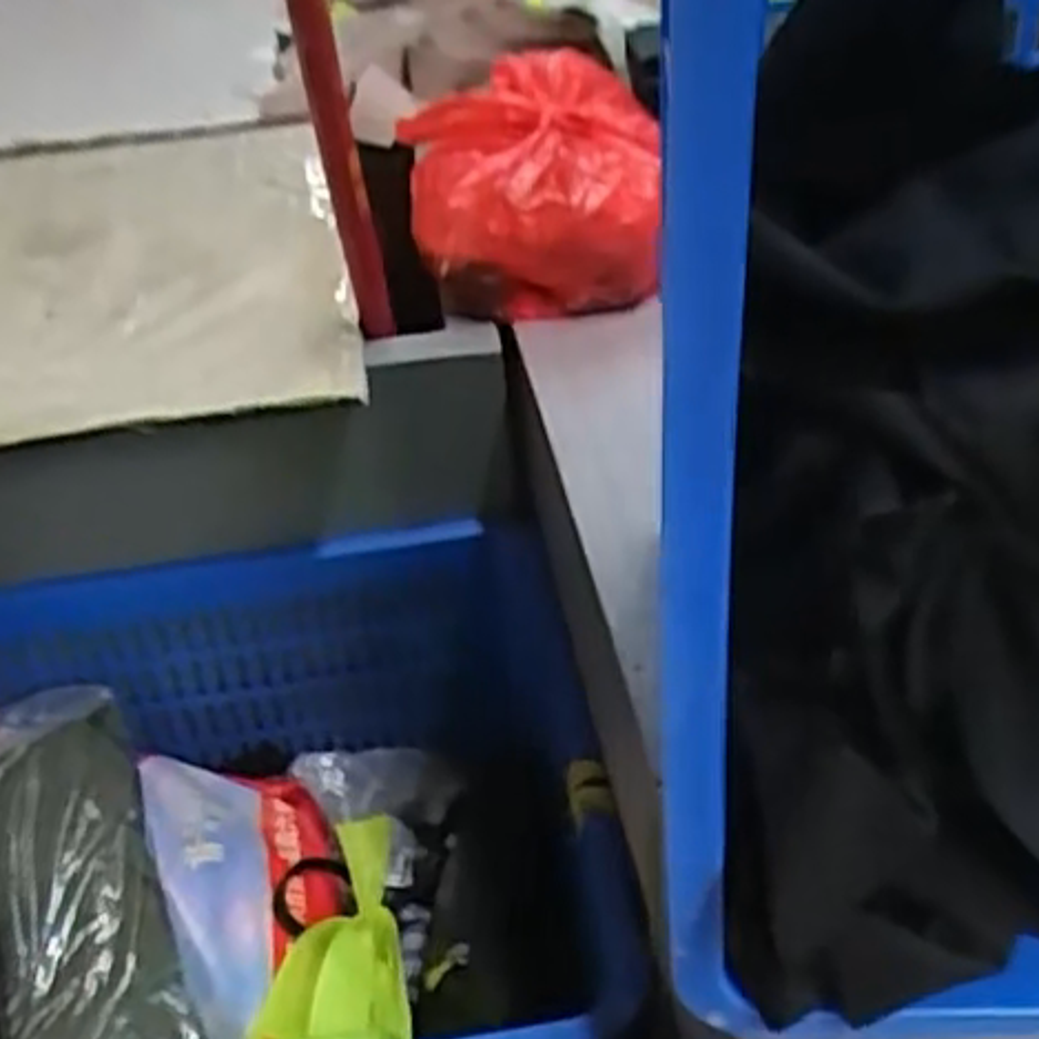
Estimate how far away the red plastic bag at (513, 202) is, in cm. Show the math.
Endpoints: (529, 50), (529, 319)
Actual span ≈ 18.6 cm
Span in pixels = 319 − 50 = 269 px
Focal length ≈ 1310 px
Distance from the camera = focal length × actual span / span in pixels = 1310 × 18.6 / 269 = 90.6 cm
